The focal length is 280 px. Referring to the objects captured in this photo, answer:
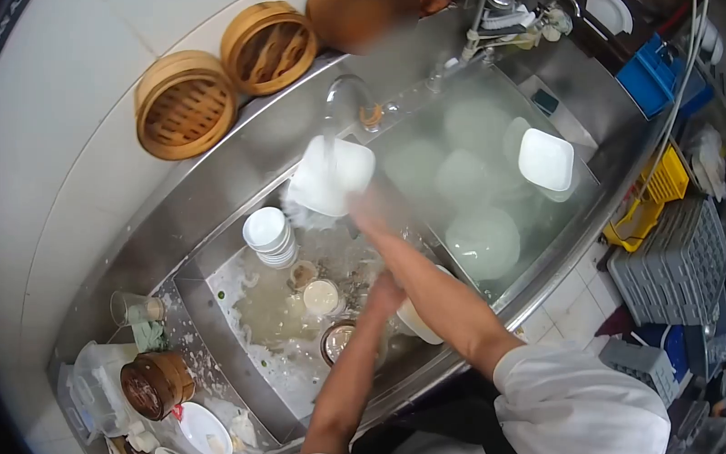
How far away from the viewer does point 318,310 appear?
0.701 m

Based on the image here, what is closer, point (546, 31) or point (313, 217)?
point (313, 217)

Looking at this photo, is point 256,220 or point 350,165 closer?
point 350,165

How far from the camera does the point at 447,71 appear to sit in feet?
1.978

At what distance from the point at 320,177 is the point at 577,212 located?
0.596 meters

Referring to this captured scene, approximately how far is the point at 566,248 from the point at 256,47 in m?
0.735

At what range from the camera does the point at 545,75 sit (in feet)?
2.759

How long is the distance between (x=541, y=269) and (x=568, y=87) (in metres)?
0.803

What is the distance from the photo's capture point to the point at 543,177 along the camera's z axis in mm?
554

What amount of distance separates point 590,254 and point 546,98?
965 millimetres

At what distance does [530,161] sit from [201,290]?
0.974 meters

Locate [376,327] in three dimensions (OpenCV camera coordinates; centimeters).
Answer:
(2.1, 18.3, 48.8)

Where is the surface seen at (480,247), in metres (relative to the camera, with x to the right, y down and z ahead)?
(0.256, 0.049, 0.576)

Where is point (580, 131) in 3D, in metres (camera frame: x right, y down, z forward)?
(0.871, -0.375, 0.825)

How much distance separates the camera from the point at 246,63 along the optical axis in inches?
13.54

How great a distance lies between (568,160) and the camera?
54.8cm

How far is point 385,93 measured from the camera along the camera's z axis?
0.595 metres

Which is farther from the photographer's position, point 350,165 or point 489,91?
point 489,91

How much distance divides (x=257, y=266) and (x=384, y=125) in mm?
511

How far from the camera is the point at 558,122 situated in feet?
2.726

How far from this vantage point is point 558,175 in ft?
1.806
